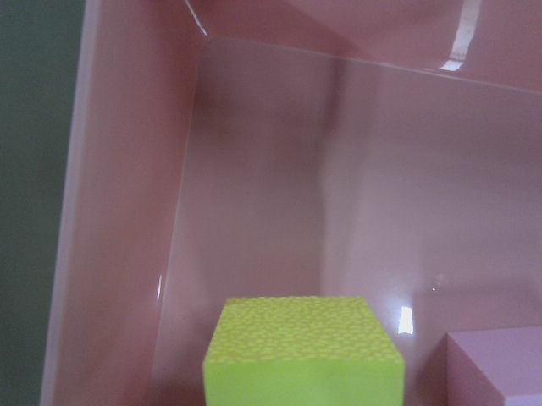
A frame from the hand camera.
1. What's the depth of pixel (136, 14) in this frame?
5.4 inches
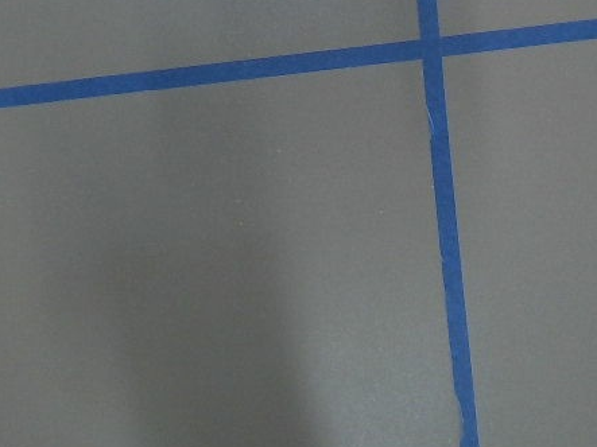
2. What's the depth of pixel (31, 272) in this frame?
13.2 inches
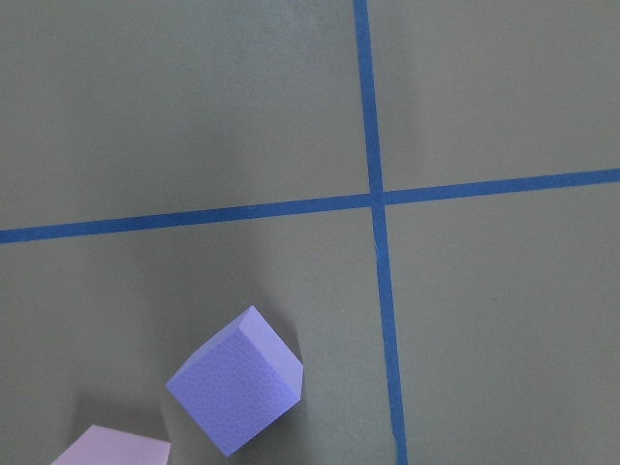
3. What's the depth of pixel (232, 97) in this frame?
13.0 inches
